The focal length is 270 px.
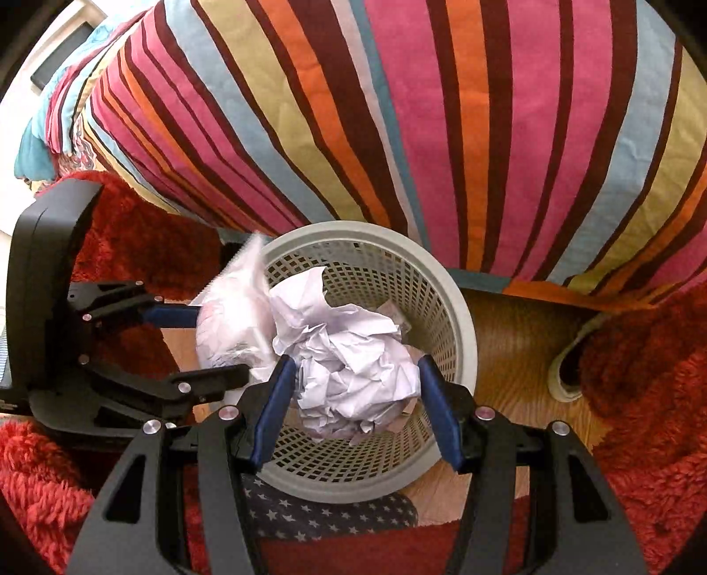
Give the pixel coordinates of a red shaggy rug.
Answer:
[653,419]

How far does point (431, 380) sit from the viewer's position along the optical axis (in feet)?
0.324

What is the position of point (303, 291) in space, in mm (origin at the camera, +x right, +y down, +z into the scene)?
(-28, -1, 141)

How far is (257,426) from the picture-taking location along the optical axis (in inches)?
2.75

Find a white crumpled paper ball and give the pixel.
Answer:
(348, 362)

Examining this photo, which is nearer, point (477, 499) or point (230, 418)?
point (477, 499)

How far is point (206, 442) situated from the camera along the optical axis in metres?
0.056

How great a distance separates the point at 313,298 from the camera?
0.453ft

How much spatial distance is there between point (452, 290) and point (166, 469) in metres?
0.212

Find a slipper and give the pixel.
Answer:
(570,367)

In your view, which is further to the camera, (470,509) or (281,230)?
(281,230)

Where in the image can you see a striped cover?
[442,110]

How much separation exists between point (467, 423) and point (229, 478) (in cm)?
6.8

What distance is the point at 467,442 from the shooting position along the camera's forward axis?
0.215ft

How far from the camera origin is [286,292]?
0.145m

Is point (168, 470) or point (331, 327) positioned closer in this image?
point (168, 470)

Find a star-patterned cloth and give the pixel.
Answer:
[327,513]

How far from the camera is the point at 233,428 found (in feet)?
0.214

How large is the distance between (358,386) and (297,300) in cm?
5.5

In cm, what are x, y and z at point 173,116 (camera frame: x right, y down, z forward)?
(-16.9, -16.3, 16.8)

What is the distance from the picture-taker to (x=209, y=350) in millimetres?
142

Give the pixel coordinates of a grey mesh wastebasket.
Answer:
(464, 335)
